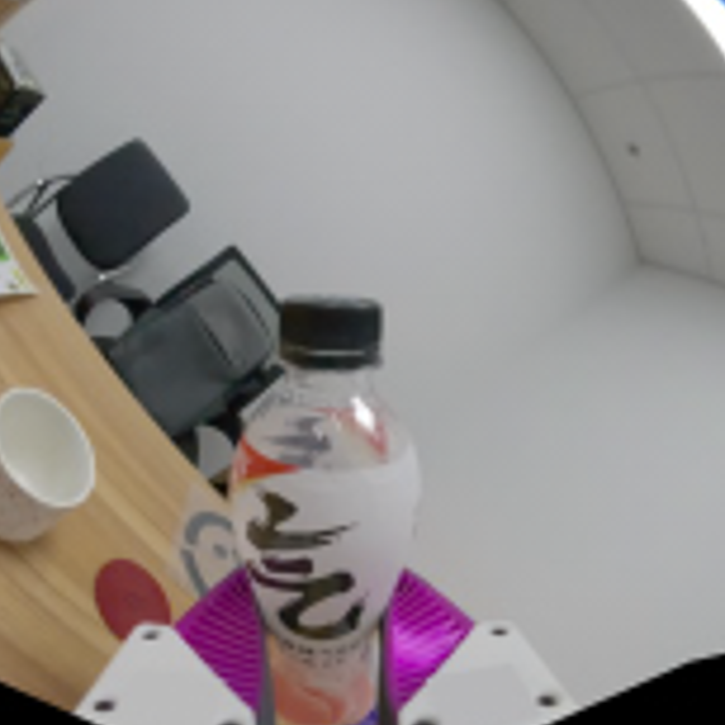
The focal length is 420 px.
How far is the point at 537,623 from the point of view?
78.2 cm

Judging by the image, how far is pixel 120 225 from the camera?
111.6cm

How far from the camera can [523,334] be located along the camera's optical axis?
1803 millimetres

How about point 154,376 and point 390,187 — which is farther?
point 390,187

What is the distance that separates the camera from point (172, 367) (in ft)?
3.343

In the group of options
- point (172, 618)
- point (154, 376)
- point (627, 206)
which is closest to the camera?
point (172, 618)

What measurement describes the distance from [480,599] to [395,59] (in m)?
1.942

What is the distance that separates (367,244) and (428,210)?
0.951 feet

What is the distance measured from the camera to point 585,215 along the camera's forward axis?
1714 millimetres

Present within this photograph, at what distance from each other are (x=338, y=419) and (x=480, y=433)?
151.9 cm

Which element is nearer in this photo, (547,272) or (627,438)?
(627,438)

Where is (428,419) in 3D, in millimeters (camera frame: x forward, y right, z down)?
(1795, 294, 244)

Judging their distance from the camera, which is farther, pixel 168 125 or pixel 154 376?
pixel 168 125

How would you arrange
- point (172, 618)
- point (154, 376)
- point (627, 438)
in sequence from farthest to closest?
point (627, 438) → point (154, 376) → point (172, 618)

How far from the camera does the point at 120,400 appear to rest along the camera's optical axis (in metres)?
0.466

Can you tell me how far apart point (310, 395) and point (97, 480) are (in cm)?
36.7

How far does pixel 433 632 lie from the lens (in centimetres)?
9.5

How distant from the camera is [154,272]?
1.422 metres

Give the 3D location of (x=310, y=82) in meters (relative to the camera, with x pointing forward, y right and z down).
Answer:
(1.344, -0.171, -1.111)

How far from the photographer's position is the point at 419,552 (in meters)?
1.198

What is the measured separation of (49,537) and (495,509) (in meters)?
1.193

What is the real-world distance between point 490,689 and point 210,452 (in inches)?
66.02

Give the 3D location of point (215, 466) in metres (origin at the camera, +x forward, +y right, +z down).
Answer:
(1.603, -0.606, 0.426)
